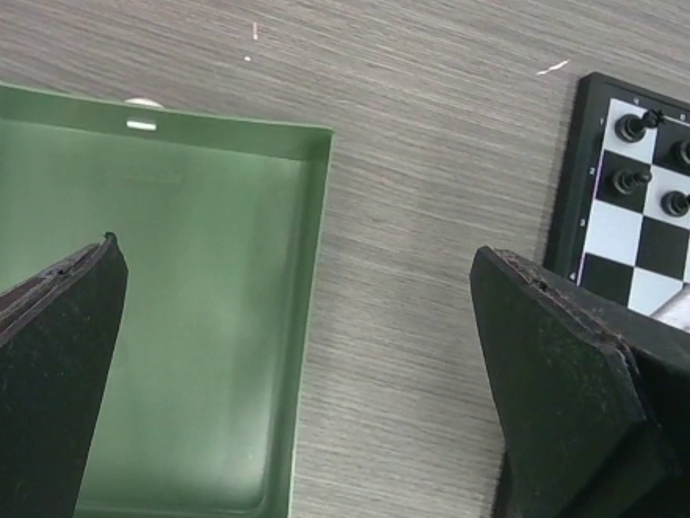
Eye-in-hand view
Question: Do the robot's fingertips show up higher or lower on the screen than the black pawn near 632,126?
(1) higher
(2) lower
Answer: 2

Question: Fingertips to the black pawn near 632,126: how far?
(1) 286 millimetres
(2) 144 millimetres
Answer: 1

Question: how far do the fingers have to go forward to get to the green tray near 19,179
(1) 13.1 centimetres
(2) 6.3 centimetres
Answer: 1

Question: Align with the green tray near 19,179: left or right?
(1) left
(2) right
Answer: 1

